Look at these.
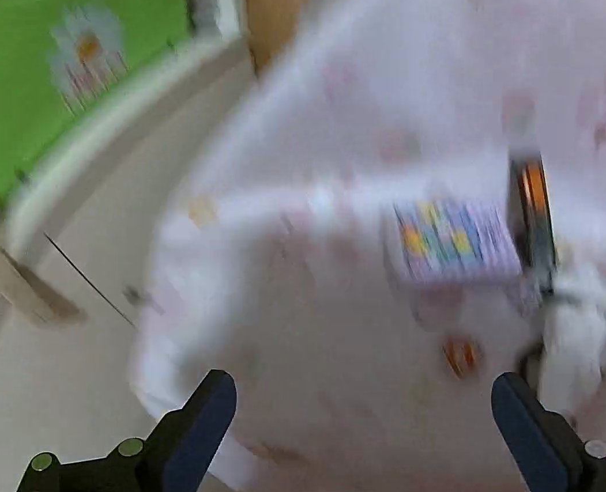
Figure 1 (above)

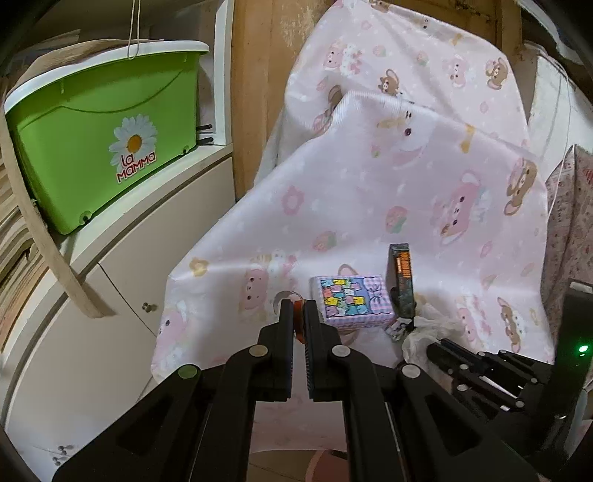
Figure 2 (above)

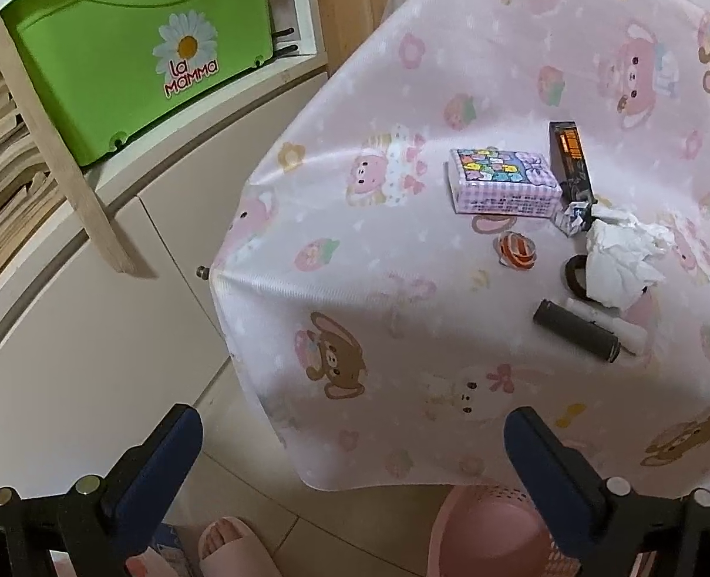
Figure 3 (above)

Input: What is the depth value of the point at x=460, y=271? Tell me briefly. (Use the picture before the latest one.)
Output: Estimated at 25.0cm.
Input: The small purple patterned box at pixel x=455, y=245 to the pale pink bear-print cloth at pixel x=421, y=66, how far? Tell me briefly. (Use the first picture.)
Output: Roughly 10.5cm in a straight line.
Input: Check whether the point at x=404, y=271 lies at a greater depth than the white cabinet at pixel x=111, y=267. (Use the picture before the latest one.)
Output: no
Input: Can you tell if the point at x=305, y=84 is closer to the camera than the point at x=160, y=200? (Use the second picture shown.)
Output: yes
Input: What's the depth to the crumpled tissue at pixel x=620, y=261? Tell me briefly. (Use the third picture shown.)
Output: I'd say 17.0cm.
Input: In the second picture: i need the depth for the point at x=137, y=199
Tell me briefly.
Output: Looks like 33.1cm.
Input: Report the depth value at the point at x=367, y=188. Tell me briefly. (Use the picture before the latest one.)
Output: 20.9cm from the camera.
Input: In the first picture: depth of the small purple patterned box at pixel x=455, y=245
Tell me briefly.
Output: Approximately 18.2cm.
